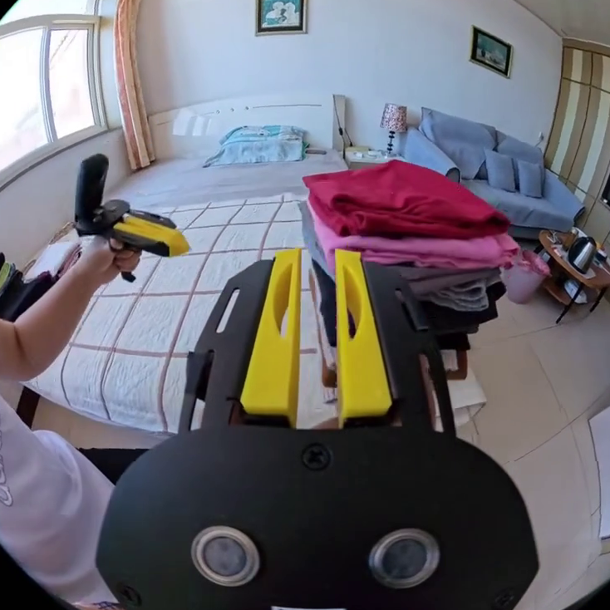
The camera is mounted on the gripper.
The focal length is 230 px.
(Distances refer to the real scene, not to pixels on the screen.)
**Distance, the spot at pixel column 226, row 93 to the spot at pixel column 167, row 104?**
A straight line from the spot at pixel column 226, row 93 to the spot at pixel column 167, row 104 would be 0.60 m long.

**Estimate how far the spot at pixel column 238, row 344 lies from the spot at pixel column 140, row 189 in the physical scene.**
The distance from the spot at pixel column 140, row 189 to the spot at pixel column 238, row 344 is 1.88 m.

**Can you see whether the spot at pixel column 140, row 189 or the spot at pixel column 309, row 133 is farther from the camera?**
Comparing the spot at pixel column 140, row 189 with the spot at pixel column 309, row 133, the object at greater depth is the spot at pixel column 309, row 133.

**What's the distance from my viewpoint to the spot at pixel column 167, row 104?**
The spot at pixel column 167, row 104 sits 1.43 m from the camera.

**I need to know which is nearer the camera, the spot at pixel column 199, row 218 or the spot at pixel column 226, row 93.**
Between the spot at pixel column 199, row 218 and the spot at pixel column 226, row 93, the lens is nearest to the spot at pixel column 199, row 218.

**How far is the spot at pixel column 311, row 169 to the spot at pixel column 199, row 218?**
The vector from the spot at pixel column 311, row 169 to the spot at pixel column 199, row 218 has a length of 0.83 m.

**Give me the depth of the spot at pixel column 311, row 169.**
The distance from the camera to the spot at pixel column 311, row 169 is 1.36 m.

